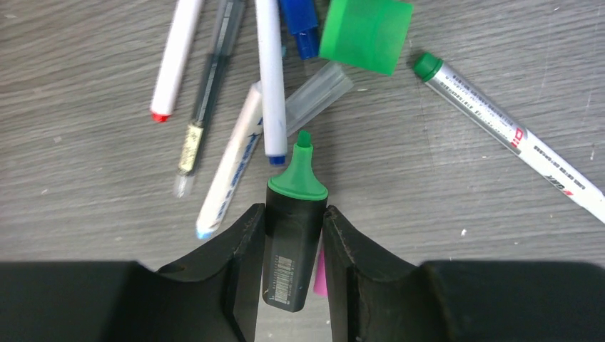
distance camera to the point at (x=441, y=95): 5.0 inches.
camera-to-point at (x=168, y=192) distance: 7.1 inches.
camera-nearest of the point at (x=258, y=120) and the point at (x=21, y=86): The point at (x=258, y=120).
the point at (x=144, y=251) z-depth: 7.9 inches.
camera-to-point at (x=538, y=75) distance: 4.9 inches.
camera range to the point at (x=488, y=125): 5.0 inches.
